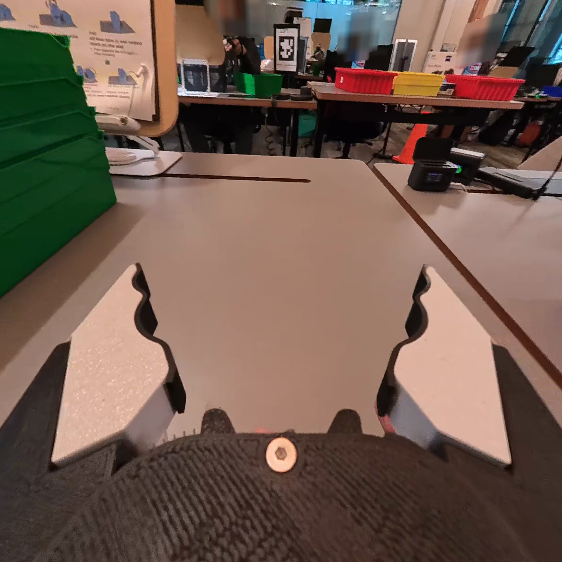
camera to the point at (238, 369) distance pls
Measure in centimeters. Digits only. 20.8
How far is the point at (70, 246) from me, looking through this camera, in centimeters? Digits only. 32.1
Estimate depth: the point at (533, 260). Measure in centimeters. Digits only. 35.3
In terms of depth, which comes first from the camera: the point at (292, 106) or the point at (215, 182)? point at (215, 182)
Is distance camera to the point at (107, 266) smaller than 47 cm? (Y/N) Y
Compute the depth of the point at (517, 66) in camera coordinates. Measure in centimeters. Digits only. 323.0
